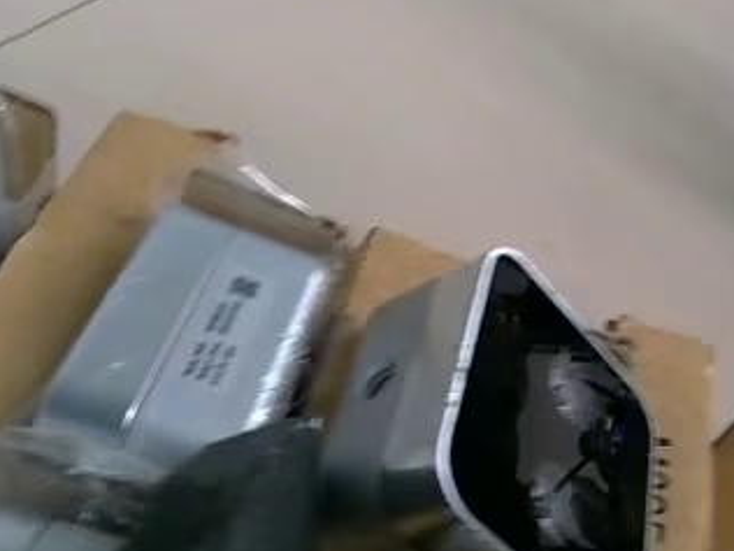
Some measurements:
is the spot at pixel (665,170) nearer to camera compared to the spot at pixel (200,247)
Write 1 for yes and 0 for no.
0
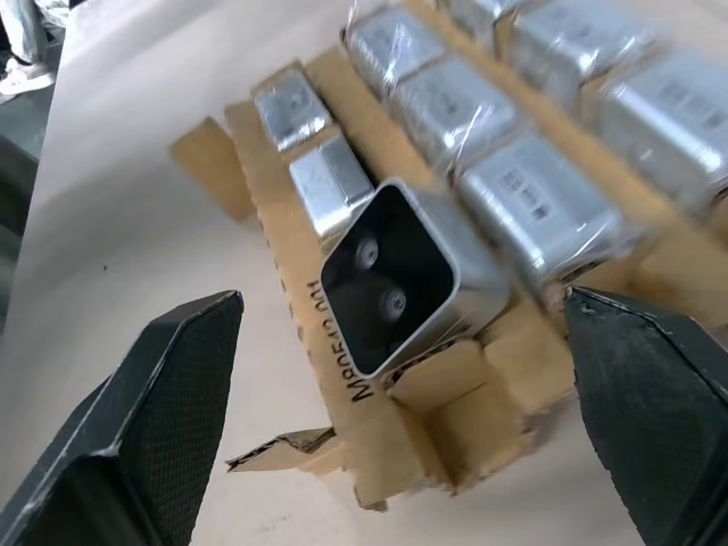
is the spot at pixel (656,441) nearer to camera compared to the spot at pixel (589,151)
Write 1 for yes and 0 for no.
1
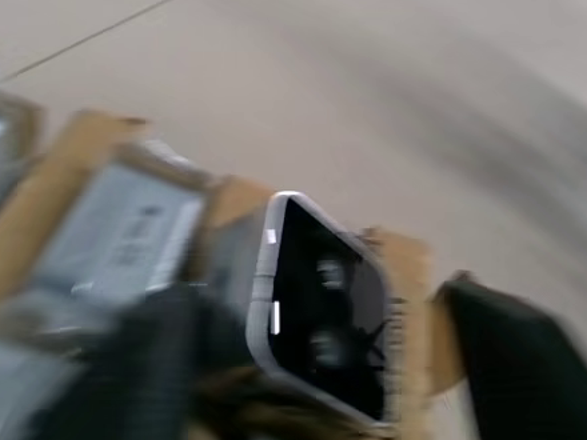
is the spot at pixel (72,198) nearer to camera compared to the spot at pixel (254,272)
Write 1 for yes and 0 for no.
0
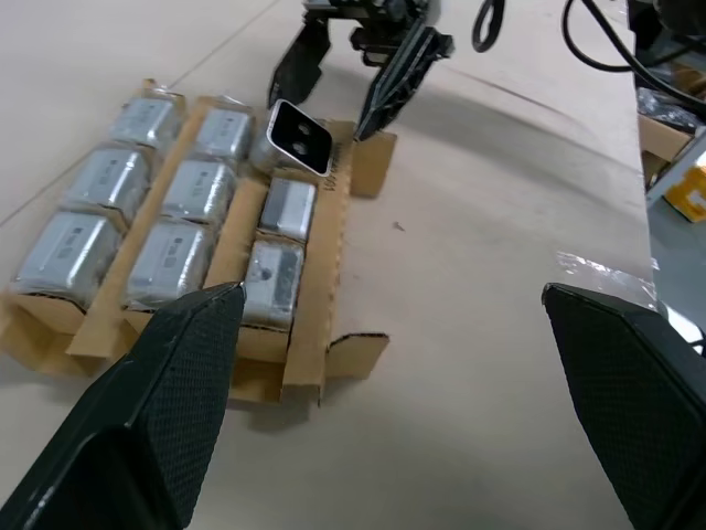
is the spot at pixel (653,388) nearer to camera compared to the spot at pixel (439,274)
Write 1 for yes and 0 for no.
1
